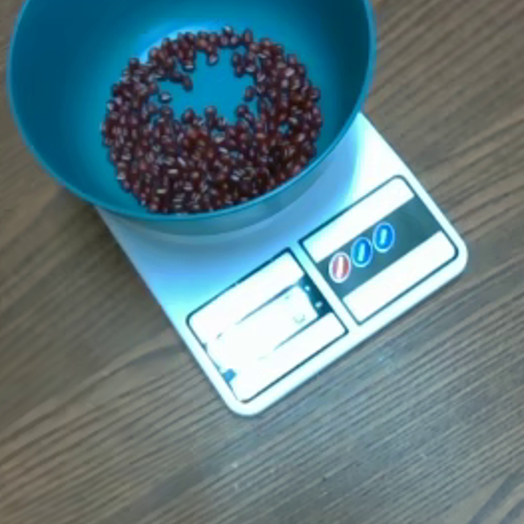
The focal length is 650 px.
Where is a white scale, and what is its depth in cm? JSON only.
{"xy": [277, 291], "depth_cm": 34.6}
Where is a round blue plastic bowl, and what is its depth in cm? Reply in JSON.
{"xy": [112, 2], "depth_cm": 34.0}
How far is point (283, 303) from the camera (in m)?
0.345
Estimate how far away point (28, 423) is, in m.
0.362
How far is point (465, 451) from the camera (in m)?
0.336
